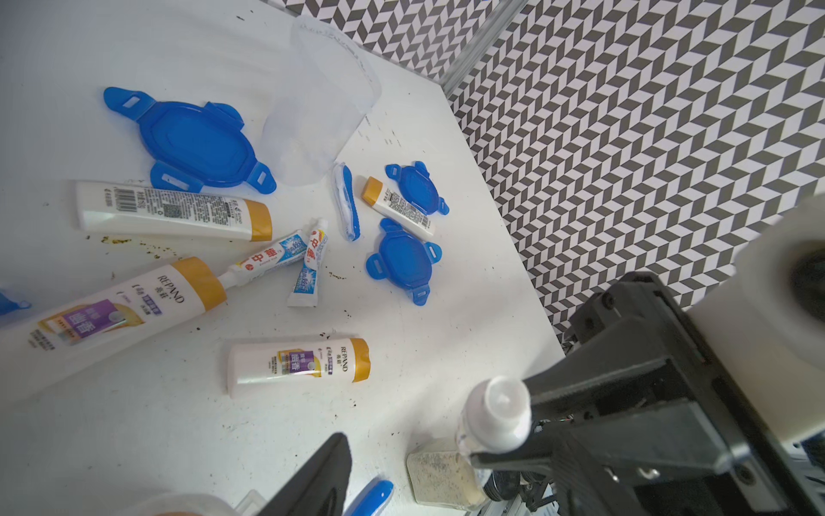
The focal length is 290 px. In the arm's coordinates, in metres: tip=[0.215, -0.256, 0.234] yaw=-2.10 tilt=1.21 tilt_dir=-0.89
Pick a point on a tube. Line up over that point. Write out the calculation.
Tube: at (116, 208)
Spot straight below the gripper: (254, 467)
Gap right in the picture ≈ -0.147 m
Gap up in the picture ≈ 0.147 m
Picture right, in the arm's axes = (cos(yaw), sin(yaw)) = (cos(-2.10), sin(-2.10)) = (-0.505, -0.863)
Picture up, in the arm's axes = (-sin(yaw), cos(yaw)) = (0.863, -0.505)
Move = gap right * picture right + gap up * picture up = -0.147 * (-0.505, -0.863) + 0.147 * (0.863, -0.505) = (0.201, 0.053) m
New position = tip + move = (0.215, -0.256) + (0.201, 0.053) = (0.416, -0.203) m
Length of the move = sqrt(0.201^2 + 0.053^2) = 0.208 m
Lined up before moving (within 0.02 m)? 0.208 >= 0.02, so no
